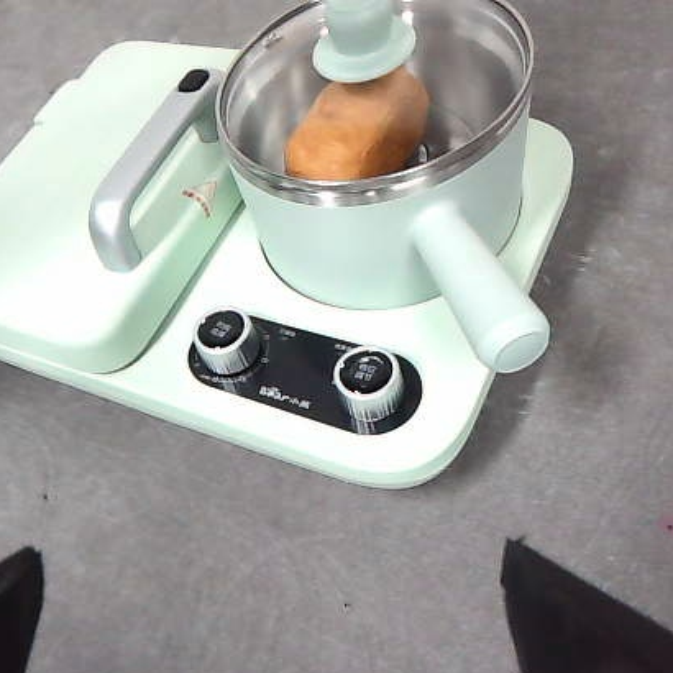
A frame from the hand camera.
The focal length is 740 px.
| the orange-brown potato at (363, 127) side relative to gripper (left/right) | Right |
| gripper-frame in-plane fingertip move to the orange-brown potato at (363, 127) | Right: 5 centimeters; up: 6 centimeters |
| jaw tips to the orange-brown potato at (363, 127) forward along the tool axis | 29 centimeters |
